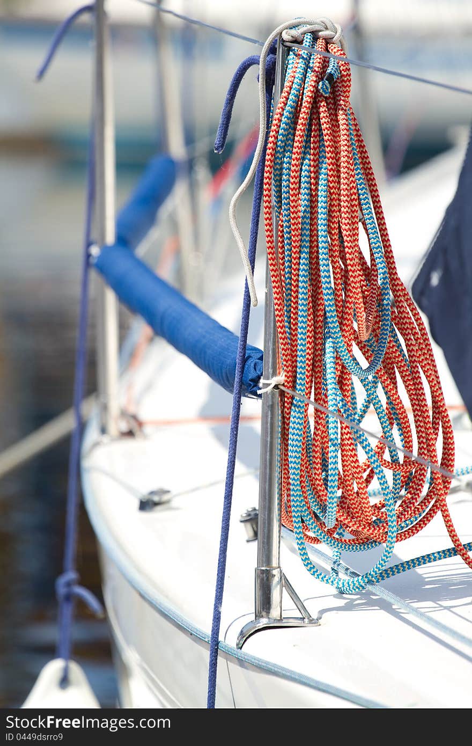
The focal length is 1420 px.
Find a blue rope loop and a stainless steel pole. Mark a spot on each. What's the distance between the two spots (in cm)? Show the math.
Blue rope loop: pixel (236, 89), depth ≈ 149.5 cm
Stainless steel pole: pixel (268, 446), depth ≈ 150.8 cm
Difference across the image ≈ 37.9 cm
Depth difference = 150.8 - 149.5 = 1.3 cm
Total distance = √(difference across the image² + depth difference²) = √(37.9² + 1.3²) = 37.9 cm
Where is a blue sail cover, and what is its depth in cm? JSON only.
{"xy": [166, 297], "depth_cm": 194.9}
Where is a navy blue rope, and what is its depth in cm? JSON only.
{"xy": [233, 415], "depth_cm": 152.3}
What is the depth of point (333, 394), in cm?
148.5
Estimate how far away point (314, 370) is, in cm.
150.8
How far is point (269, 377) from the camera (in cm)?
149.5
